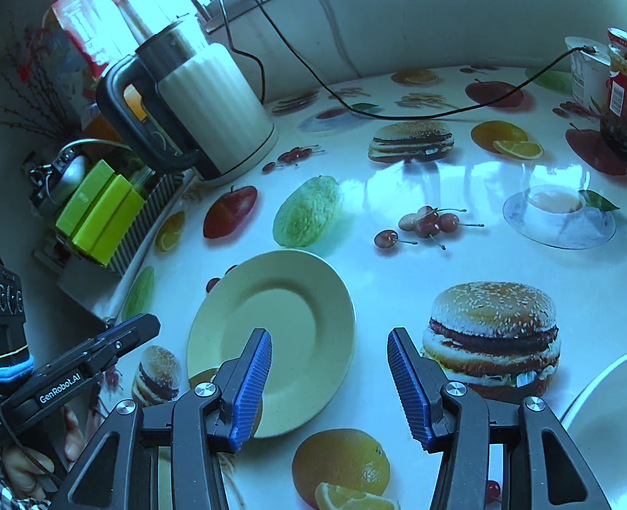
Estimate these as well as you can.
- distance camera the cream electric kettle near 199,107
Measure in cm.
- About 29.1 centimetres.
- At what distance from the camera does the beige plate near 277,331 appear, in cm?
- About 20.5 centimetres.
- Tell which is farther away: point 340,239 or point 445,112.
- Point 445,112.
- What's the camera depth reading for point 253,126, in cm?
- About 35.0 centimetres.
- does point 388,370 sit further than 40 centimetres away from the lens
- No.
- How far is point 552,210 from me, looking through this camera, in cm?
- About 16.2 centimetres.
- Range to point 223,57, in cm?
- About 28.3 centimetres.
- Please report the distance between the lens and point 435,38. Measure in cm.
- About 31.3 centimetres.
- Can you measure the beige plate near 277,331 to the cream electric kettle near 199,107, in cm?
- About 27.7 centimetres.
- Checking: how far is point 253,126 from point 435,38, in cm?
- About 32.1 centimetres.
